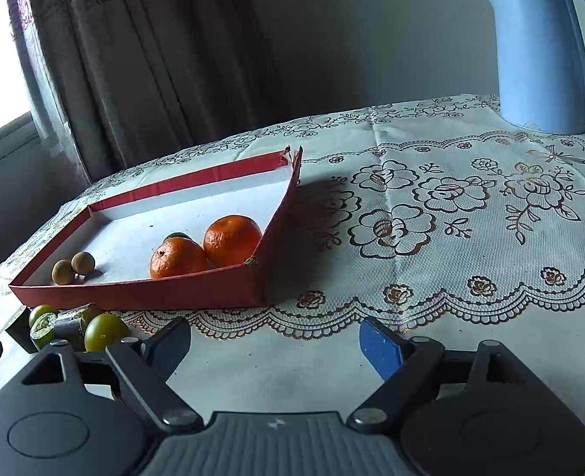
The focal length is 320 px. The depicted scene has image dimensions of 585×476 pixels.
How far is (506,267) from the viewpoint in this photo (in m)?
0.169

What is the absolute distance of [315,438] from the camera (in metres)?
0.051

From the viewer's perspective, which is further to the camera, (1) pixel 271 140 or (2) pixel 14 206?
(2) pixel 14 206

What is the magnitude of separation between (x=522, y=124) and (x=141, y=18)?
0.997m

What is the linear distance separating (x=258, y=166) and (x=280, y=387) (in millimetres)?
253

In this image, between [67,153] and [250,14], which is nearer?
[67,153]

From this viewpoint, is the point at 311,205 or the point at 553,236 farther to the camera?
the point at 311,205

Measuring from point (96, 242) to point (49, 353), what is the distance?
13.67 inches

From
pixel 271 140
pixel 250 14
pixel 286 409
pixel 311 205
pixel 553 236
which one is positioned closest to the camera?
pixel 286 409

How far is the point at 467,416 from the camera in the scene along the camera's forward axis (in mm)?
51

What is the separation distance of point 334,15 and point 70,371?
1.224 meters

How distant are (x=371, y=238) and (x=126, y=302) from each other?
0.614 feet

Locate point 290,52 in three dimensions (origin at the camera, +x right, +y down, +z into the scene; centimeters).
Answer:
(0.2, -72.7, 112.3)

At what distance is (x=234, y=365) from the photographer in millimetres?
167

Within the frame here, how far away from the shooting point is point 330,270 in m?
0.213

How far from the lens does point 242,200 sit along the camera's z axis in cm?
33.7

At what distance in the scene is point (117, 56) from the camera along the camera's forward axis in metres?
0.717

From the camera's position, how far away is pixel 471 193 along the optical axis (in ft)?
0.796

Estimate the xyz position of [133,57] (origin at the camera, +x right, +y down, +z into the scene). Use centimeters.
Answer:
(-45.6, -53.3, 75.8)

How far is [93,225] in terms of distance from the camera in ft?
1.336

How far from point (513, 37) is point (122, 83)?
90.6 cm

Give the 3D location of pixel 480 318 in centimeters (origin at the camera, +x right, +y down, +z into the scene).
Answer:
(10.0, 4.2, 14.8)

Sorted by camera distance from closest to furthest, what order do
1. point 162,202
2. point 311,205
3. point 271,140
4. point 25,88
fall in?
point 311,205 < point 162,202 < point 271,140 < point 25,88
